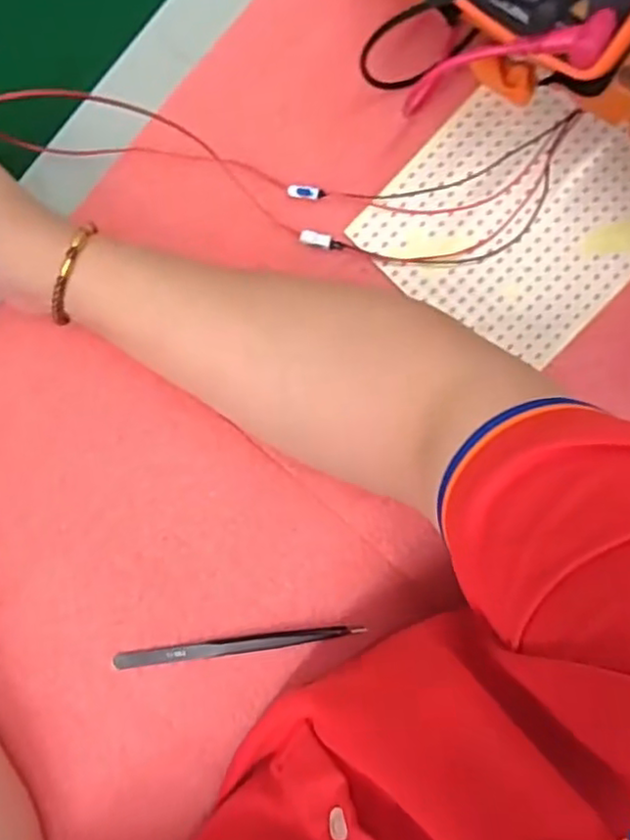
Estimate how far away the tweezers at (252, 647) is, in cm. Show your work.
Edge pixels: (113, 661), (363, 627)
Actual span parallel to the image plane ~ 13.5 cm
Span in pixels = sqrt((363 - 113)**2 + (661 - 627)**2) = 252 px
Focal length ~ 640 px
Distance = focal length * actual span / span in pixels = 640 * 13.5 / 252 = 34.3 cm
